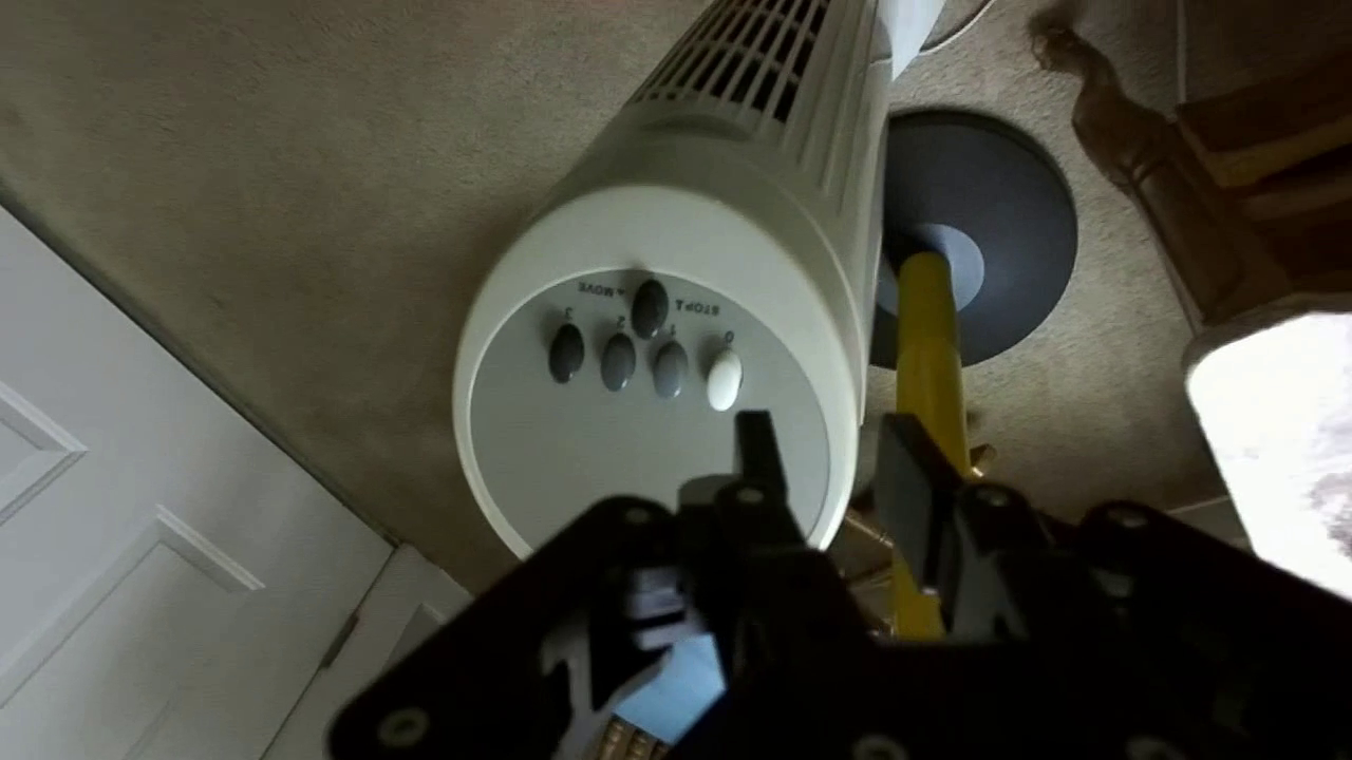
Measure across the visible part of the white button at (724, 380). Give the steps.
Actual size ≈ 1.9 cm
Endpoints: (724, 350), (724, 411)
Apparent size = 411 − 350 = 61 px
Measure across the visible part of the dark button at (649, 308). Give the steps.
Actual size ≈ 1.8 cm
Endpoints: (645, 338), (654, 279)
Apparent size = √((654 − 645)² + (338 − 279)²) = 60 px
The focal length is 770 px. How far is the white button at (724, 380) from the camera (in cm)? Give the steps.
Distance from the camera = focal length × actual size ÷ apparent size = 770 × 1.9 ÷ 61 = 24.0 cm
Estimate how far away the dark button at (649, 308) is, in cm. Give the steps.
Distance from the camera = focal length × actual size ÷ apparent size = 770 × 1.8 ÷ 60 = 23.1 cm
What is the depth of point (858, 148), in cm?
34.7
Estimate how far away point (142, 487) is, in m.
1.25
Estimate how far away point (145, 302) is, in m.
1.33
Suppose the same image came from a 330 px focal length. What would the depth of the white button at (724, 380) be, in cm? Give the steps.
Distance from the camera = focal length × actual size ÷ apparent size = 330 × 1.9 ÷ 61 = 10.3 cm
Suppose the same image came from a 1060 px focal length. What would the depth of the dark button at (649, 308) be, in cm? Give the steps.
Distance from the camera = focal length × actual size ÷ apparent size = 1060 × 1.8 ÷ 60 = 31.8 cm
